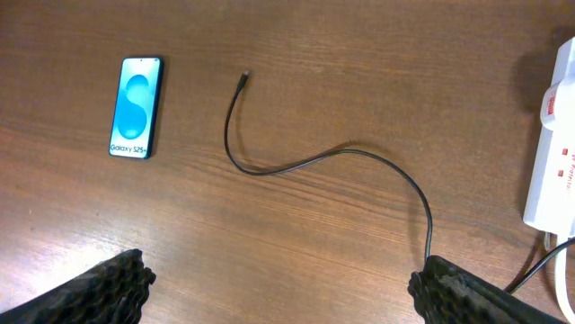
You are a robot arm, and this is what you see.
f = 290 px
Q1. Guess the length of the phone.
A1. The estimated length of the phone is 0.158 m.

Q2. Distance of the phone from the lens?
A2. The phone sits 0.460 m from the camera.

